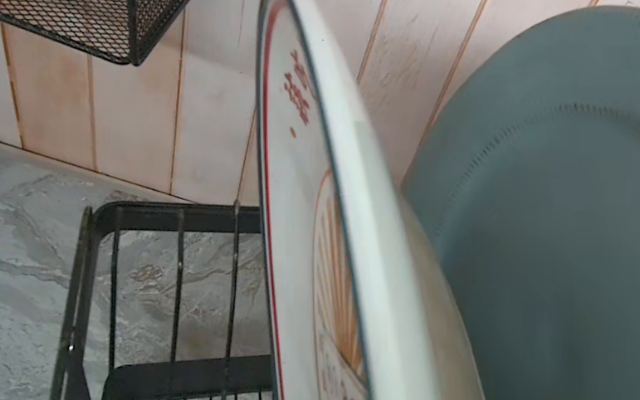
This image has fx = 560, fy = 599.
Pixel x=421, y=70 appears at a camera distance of 442 mm.
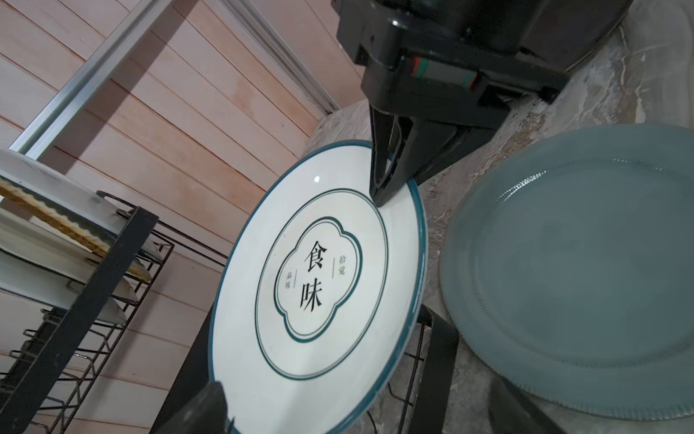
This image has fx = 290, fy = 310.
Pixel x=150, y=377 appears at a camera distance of 542 mm.
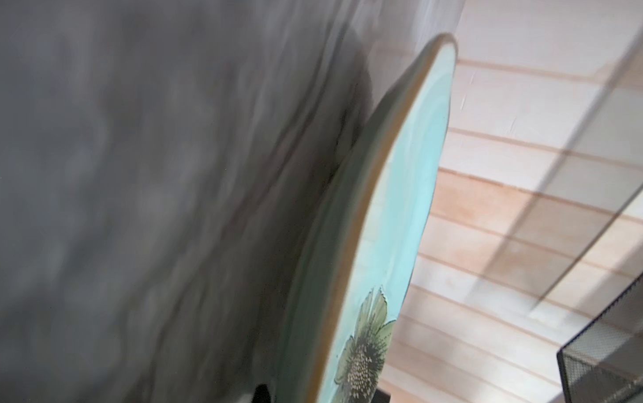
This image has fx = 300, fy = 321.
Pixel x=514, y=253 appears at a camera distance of 451 mm.
